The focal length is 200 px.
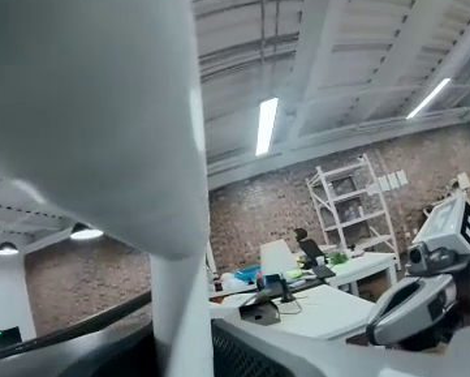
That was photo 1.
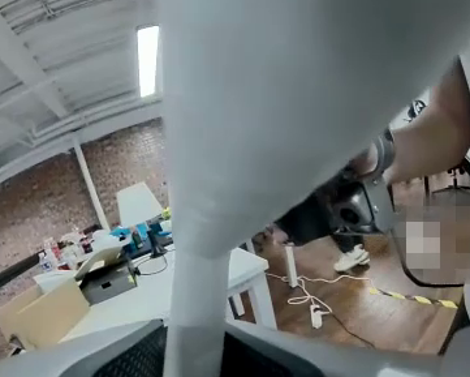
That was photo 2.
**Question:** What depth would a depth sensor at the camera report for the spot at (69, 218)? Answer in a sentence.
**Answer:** The spot at (69, 218) sits 2.52 metres from the camera.

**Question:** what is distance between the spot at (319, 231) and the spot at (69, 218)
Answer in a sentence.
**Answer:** The estimated distance from the spot at (69, 218) to the spot at (319, 231) is 3.68 metres.

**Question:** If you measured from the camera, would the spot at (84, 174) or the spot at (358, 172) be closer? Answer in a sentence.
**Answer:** Checking the spot at (84, 174) against the spot at (358, 172), the one with less depth is the spot at (358, 172).

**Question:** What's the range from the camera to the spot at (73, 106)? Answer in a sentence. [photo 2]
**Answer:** The camera is separated from the spot at (73, 106) by 2.54 metres.

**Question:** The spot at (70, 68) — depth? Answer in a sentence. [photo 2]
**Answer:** The image puts the spot at (70, 68) at a depth of 1.82 metres.

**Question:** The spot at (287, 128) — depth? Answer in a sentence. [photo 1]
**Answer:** The spot at (287, 128) has a depth from the camera of 3.50 metres.

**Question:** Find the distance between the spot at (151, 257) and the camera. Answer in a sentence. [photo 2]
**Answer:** The depth of the spot at (151, 257) is 0.84 metres.

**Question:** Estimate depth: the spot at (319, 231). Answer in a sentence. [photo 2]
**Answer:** The spot at (319, 231) appears at a camera distance of 0.19 metres.

